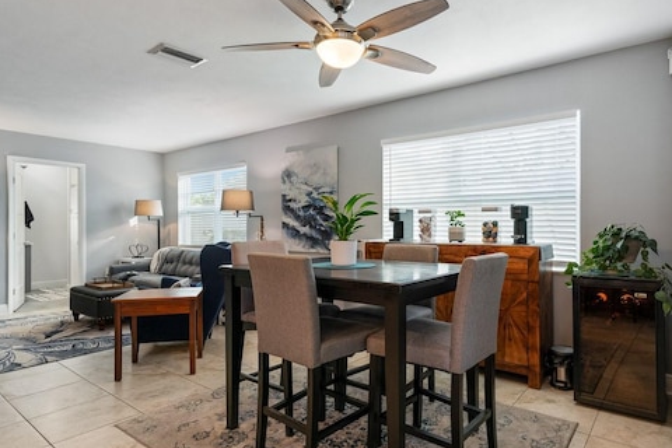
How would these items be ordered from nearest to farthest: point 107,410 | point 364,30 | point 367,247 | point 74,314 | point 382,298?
1. point 382,298
2. point 364,30
3. point 107,410
4. point 367,247
5. point 74,314

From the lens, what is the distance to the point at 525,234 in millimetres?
3097

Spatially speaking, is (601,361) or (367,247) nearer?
(601,361)

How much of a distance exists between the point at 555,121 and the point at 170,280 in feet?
13.9

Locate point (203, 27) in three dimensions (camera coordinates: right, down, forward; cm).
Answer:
(-86, -129, 291)

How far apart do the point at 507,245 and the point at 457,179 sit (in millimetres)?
1091

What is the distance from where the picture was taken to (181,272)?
5.98 meters

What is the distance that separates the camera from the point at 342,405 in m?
2.54

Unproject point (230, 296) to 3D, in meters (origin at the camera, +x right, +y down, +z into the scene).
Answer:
(-0.59, 0.42, 2.42)

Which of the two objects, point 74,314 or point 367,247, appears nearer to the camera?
point 367,247

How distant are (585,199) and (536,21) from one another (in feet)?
4.41

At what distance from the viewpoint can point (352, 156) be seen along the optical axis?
15.6 feet

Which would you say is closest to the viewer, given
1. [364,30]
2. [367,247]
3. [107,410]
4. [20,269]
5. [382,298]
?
[382,298]

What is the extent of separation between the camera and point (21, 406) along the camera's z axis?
276 centimetres

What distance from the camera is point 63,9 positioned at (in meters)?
2.73

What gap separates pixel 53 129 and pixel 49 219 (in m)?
3.38

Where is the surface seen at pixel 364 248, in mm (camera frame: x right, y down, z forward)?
(274, 230, 3798)

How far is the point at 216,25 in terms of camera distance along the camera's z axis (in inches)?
114

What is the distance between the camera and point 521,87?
3436mm

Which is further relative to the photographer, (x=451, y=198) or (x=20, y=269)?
(x=20, y=269)

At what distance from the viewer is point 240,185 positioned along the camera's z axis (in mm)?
6245

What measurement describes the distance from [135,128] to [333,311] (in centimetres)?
456

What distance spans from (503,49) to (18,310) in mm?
7034
